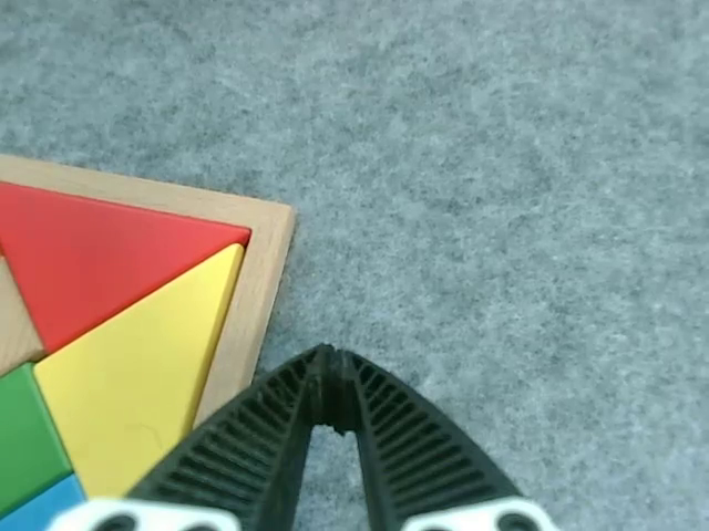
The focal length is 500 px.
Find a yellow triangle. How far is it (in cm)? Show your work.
Location: (122, 389)
Edge pixels: (126, 309), (193, 418)
Size in pixels = √((193 - 126)² + (418 - 309)²) = 128 px
Physical size ≈ 3.8 cm
Depth = focal length · physical size / size in pixels = 500 · 3.8 / 128 = 14.8 cm
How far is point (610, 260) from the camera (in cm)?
14.7
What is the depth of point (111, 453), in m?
0.14
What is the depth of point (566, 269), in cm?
14.8
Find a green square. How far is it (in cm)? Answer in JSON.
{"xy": [33, 458], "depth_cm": 13.6}
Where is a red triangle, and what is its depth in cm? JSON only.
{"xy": [84, 257], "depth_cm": 15.1}
